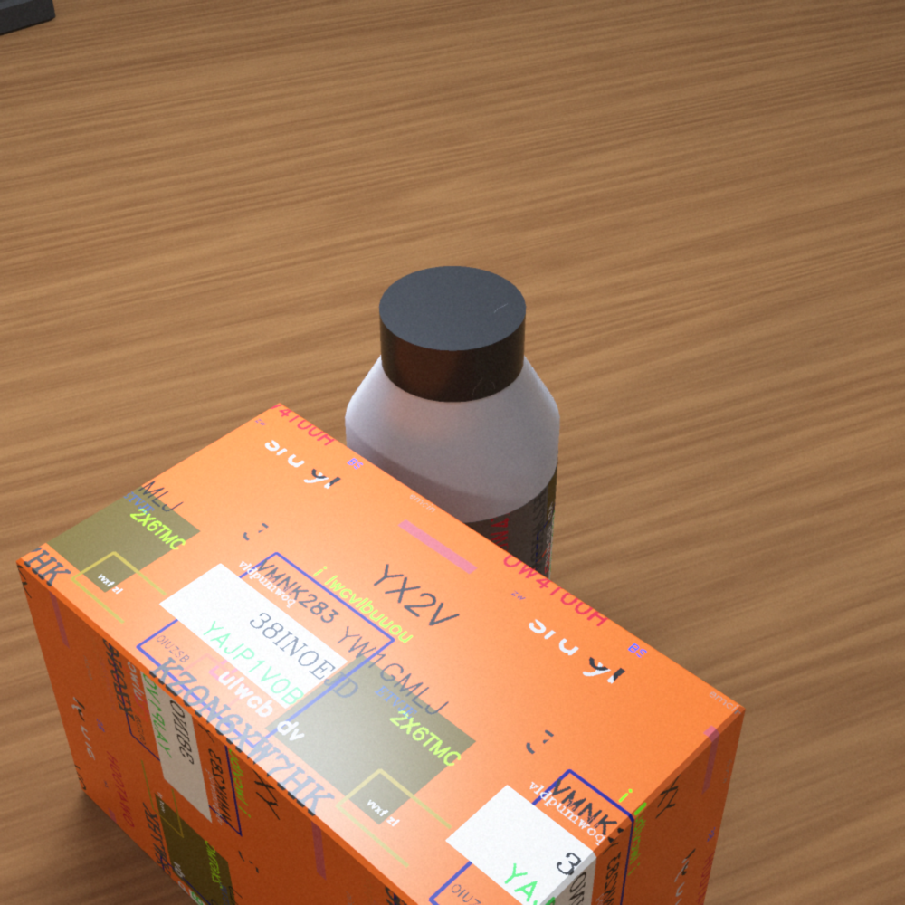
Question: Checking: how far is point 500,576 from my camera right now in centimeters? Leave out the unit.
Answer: 25.8

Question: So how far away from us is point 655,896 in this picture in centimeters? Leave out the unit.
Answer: 24.8

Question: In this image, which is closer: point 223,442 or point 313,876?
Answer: point 313,876

